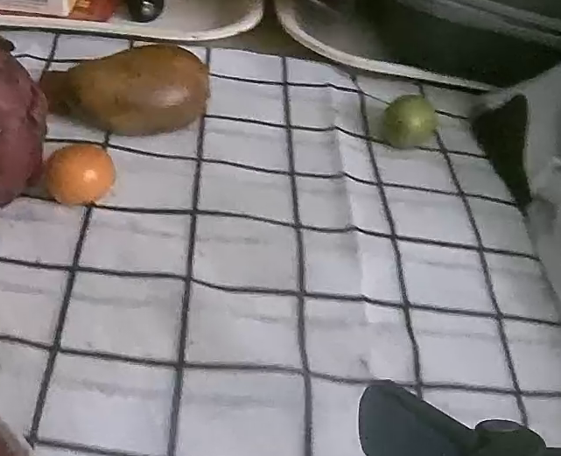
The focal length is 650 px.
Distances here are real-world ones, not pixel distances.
(1) Please determine how far apart the spot at pixel (269, 376) and the spot at pixel (381, 216) are.
Solution: 110 mm.
(2) Camera-to-spot at pixel (342, 49) range?
Solution: 401 mm.
(3) depth of the spot at pixel (381, 216)
Solution: 314 mm.
(4) Estimate the distance between the camera and the spot at pixel (34, 389).
Solution: 214 mm.
